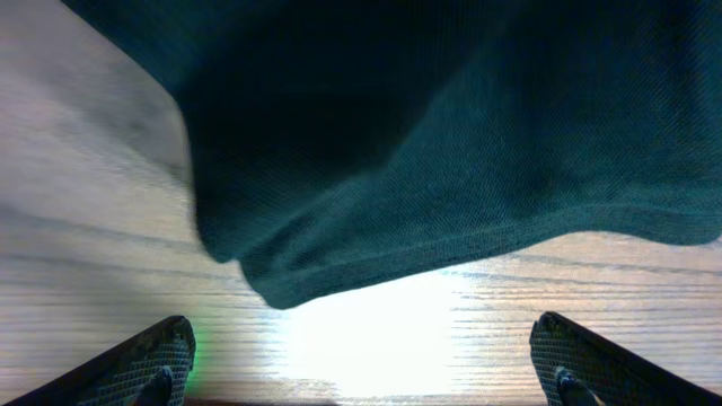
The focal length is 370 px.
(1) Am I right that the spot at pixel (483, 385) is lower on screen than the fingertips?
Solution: Yes
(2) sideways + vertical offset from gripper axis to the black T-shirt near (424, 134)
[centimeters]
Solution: Right: 1.8 centimeters, up: 4.5 centimeters
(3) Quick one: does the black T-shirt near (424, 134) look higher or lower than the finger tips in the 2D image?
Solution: Higher
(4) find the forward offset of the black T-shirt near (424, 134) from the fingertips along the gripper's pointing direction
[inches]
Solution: Approximately 1.1 inches
